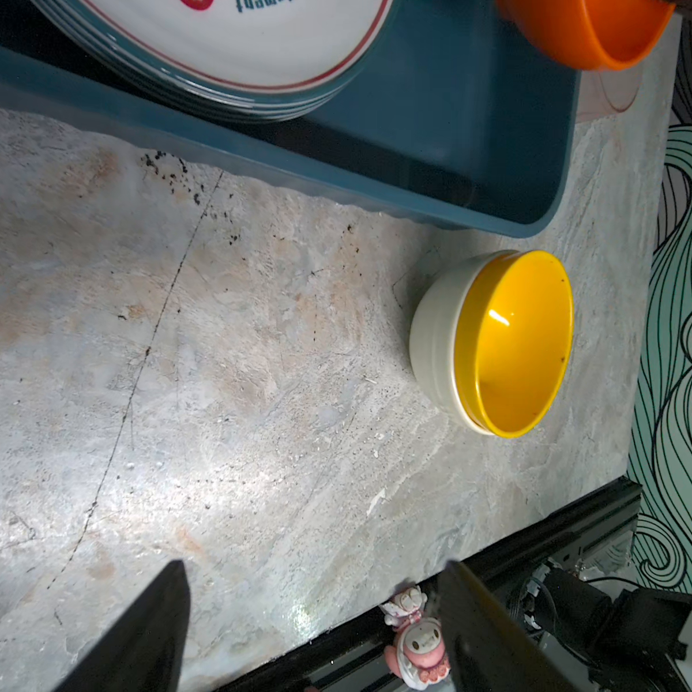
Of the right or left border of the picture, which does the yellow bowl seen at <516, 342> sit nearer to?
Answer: Right
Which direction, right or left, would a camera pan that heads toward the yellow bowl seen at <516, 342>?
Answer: Right
